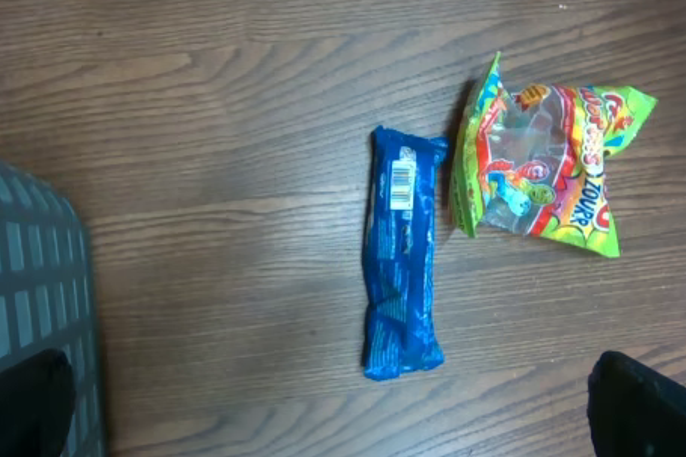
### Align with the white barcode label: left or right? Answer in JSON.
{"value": "right"}

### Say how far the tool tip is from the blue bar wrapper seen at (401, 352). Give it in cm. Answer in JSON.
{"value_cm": 28.9}

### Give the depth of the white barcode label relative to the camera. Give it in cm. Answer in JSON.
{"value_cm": 37.0}

